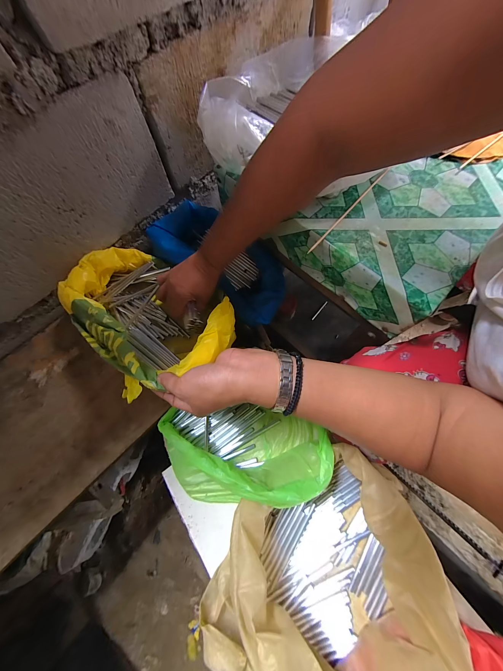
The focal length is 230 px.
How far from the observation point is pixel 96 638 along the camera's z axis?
0.558 m

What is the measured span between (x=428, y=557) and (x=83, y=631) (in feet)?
2.620

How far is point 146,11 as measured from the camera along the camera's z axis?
0.954 feet

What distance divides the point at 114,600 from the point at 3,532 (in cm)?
48.6

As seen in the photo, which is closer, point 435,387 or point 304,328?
point 435,387

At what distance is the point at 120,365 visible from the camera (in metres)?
0.321

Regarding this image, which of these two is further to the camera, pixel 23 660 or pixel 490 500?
pixel 23 660

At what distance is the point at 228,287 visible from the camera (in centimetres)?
49.0

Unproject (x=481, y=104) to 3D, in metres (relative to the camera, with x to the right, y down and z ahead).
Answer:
(0.154, -0.154, 0.154)

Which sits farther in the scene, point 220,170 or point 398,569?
point 220,170

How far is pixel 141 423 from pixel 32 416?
192 mm

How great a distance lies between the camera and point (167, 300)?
409mm

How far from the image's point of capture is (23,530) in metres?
0.345

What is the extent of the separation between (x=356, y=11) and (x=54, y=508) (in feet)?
3.791

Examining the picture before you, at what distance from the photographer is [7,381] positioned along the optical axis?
1.374ft

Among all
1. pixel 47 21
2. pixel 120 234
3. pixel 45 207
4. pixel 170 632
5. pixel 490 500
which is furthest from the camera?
pixel 170 632

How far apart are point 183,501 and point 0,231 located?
476 millimetres

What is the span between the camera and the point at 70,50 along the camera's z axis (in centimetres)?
26.8

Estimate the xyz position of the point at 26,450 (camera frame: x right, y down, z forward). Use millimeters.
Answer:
(-369, 188, 378)

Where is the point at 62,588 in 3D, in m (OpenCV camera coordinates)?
(-0.475, 0.637, 0.581)

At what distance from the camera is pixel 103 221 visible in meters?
0.413

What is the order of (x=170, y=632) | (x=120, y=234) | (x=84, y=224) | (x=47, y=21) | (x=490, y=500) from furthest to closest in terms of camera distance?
(x=170, y=632) > (x=120, y=234) > (x=84, y=224) > (x=47, y=21) > (x=490, y=500)

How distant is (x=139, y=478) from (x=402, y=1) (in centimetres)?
94.5
